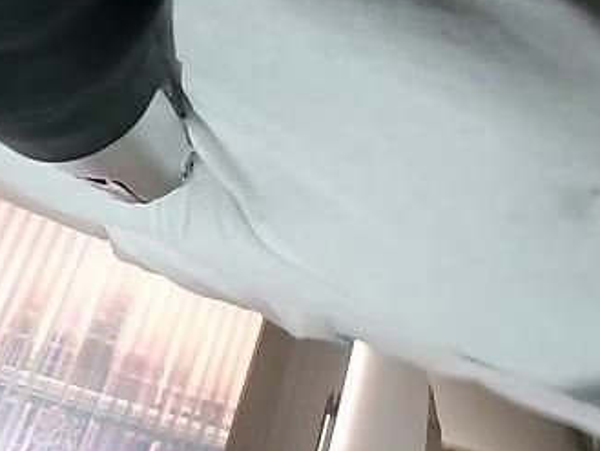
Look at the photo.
Prompt: Check whether the distance from the camera to point (338, 267) is below 8 cm.
A. Yes B. No
Response: B

Prompt: What's the distance to point (334, 260) from the camera position?
A. 8.1 cm B. 16.5 cm
Response: B

Prompt: From the camera, how far is point (599, 327)?
A. 7.0 cm B. 15.4 cm C. 10.4 cm D. 4.8 cm
Response: B

Prompt: distance from camera to point (487, 300)?
A. 15.7 cm B. 7.6 cm
Response: A

Prompt: Point (487, 300) is how far from point (338, 267)?
A. 11.6 cm B. 6.6 cm C. 3.8 cm D. 2.2 cm
Response: C

Prompt: Compute the norm of the vector from point (334, 260) to point (599, 327).
A. 6.4 cm B. 10.2 cm
Response: A

